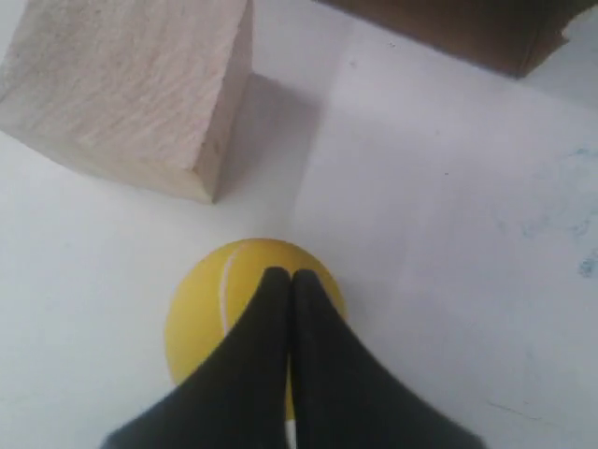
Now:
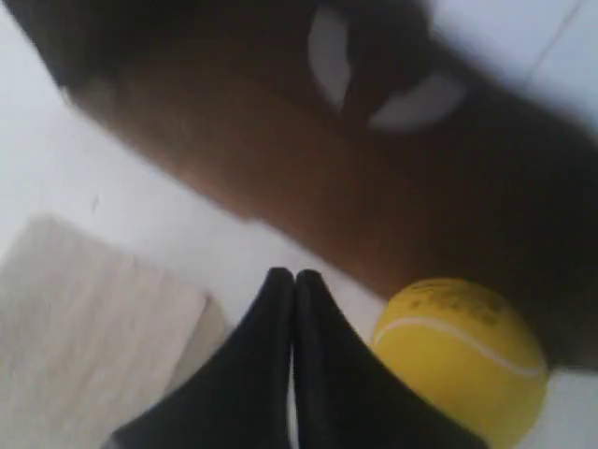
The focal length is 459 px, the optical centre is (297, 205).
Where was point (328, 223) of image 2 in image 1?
out of view
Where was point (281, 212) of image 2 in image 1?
out of view
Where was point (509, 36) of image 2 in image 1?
out of view
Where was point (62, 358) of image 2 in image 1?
[120, 46]
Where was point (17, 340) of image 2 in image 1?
[71, 36]
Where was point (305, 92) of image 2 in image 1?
out of view
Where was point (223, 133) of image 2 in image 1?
out of view
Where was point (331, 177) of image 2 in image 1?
out of view
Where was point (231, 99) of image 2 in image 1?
out of view
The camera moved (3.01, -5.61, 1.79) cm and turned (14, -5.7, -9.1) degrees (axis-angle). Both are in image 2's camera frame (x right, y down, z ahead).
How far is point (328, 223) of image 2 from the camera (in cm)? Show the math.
Same point in image 1: out of view, so can't triangulate
Depth ≈ 19.1 cm
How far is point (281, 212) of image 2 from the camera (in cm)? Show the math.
Same point in image 1: out of view, so can't triangulate
Depth ≈ 19.2 cm
